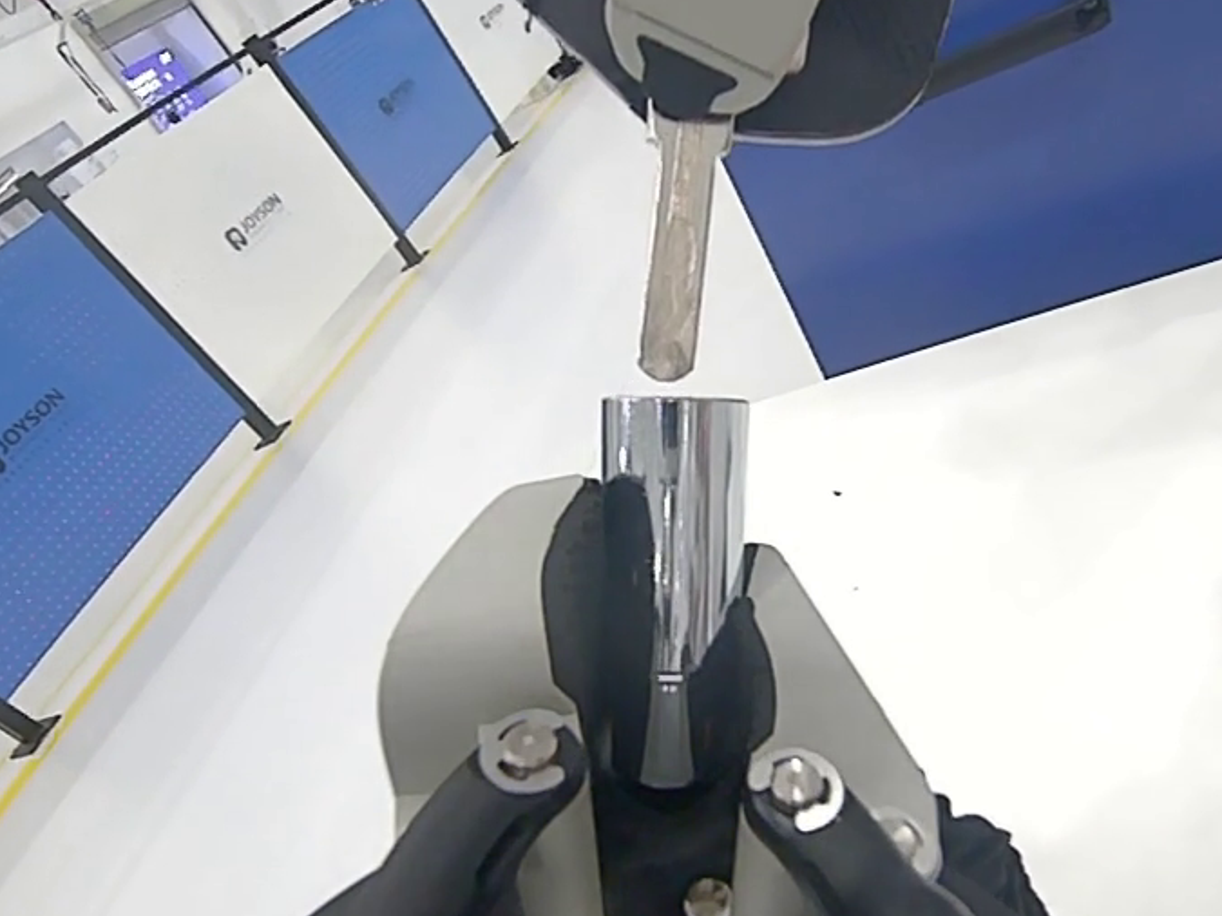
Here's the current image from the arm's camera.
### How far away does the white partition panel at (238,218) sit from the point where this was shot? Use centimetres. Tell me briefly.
I'd estimate 364.4 cm.

